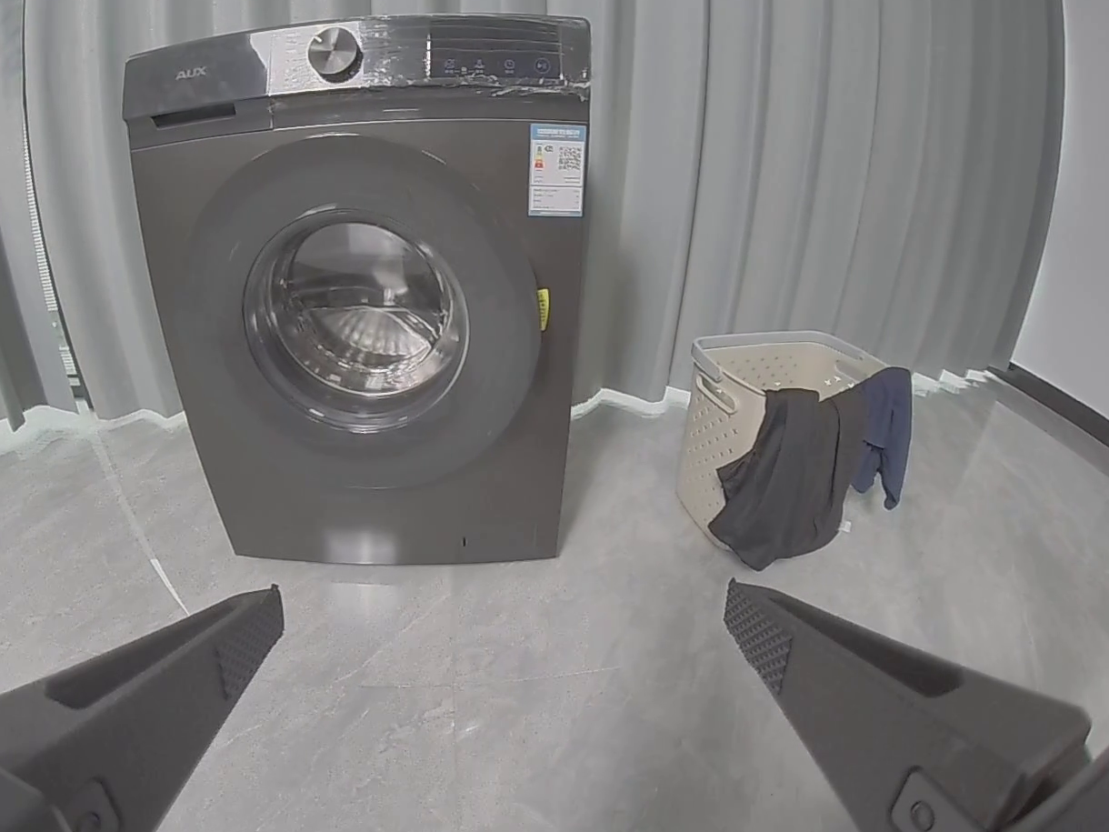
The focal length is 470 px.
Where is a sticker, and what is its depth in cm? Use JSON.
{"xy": [558, 146], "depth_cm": 52.3}
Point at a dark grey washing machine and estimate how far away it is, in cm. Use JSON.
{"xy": [364, 195], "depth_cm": 50.8}
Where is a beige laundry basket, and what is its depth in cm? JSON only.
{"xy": [776, 359], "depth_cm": 91.8}
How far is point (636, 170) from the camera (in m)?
1.10
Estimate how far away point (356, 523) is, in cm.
73.0
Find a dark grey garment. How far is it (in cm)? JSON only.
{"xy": [782, 510], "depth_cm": 65.0}
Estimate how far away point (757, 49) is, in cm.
92.8
